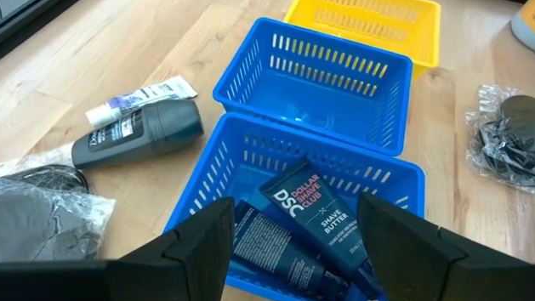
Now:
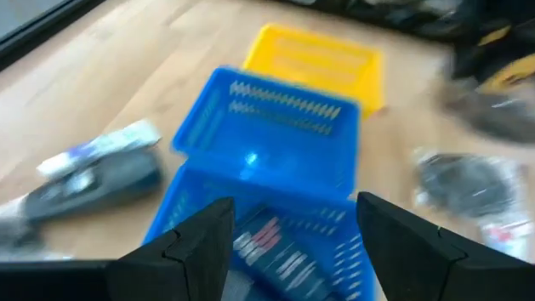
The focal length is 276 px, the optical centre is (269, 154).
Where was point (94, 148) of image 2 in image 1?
[135, 99]
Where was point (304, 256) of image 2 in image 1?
[345, 215]
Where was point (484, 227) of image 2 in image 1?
out of view
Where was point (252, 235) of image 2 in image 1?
[289, 192]
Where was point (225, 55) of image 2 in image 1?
[265, 10]
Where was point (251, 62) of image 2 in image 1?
[292, 17]
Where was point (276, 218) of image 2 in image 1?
[315, 176]
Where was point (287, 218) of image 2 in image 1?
[328, 176]
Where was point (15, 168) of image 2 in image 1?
[64, 117]
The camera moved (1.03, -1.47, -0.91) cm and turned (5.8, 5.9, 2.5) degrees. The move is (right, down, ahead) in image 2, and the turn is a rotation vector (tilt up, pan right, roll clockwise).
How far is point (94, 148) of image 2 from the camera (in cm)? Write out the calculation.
Match in image 1: (135, 99)
Lens distortion: small
Without the rotation = (135, 99) rotated by (-5.8, -5.9, -2.5) degrees = (98, 132)
Parallax in y = 132 − 148 = -16 px
Pixels from centre = 132 − 154 = -22 px
Depth = (focal length × move down − pixels from centre × move ahead) / parallax = (276 × (-1.47) − (-22) × (-0.91)) / (-16) = (-405.72 − 20.02) / (-16) = -425.74 / (-16) = 26.6 cm
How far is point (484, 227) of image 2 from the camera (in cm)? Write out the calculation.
Match in image 1: out of view, so can't triangulate
Depth ≈ 27.2 cm
